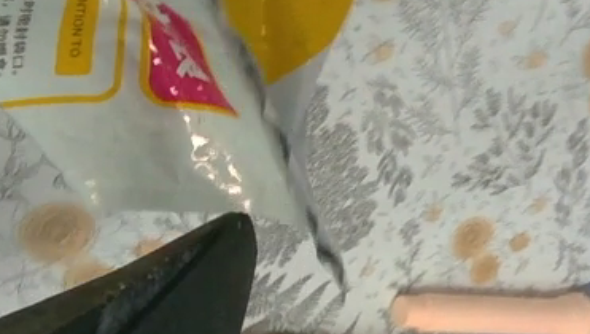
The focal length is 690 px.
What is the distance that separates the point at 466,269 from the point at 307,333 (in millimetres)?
142

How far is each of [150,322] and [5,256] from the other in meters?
0.355

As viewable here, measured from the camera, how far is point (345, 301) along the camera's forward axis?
538 millimetres

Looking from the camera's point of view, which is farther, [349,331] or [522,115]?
[349,331]

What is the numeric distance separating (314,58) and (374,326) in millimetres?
411

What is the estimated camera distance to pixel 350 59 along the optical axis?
445mm

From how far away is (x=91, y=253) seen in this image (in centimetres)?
44.9

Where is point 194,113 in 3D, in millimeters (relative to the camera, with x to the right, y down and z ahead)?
(-25, -14, 188)

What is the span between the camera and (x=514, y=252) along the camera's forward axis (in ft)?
1.910

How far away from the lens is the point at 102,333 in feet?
0.308

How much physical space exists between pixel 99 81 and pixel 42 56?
1.7cm

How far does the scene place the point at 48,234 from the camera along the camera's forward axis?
435mm

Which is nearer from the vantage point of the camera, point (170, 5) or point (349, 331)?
point (170, 5)

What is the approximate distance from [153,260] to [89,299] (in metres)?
0.017

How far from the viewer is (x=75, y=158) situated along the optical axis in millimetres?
191

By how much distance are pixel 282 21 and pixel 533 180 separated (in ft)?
1.409

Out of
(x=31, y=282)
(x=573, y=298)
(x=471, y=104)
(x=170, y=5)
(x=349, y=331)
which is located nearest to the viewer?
(x=170, y=5)

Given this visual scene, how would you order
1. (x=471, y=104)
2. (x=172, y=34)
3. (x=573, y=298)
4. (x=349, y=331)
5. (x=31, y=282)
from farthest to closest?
(x=573, y=298), (x=349, y=331), (x=471, y=104), (x=31, y=282), (x=172, y=34)

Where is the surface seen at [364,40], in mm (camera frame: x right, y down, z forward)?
(46, -81, 442)

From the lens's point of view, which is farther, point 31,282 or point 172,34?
point 31,282

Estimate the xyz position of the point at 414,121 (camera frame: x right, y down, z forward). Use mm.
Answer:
(85, -32, 483)

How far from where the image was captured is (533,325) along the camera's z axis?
591mm

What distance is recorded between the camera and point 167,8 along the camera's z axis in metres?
0.158
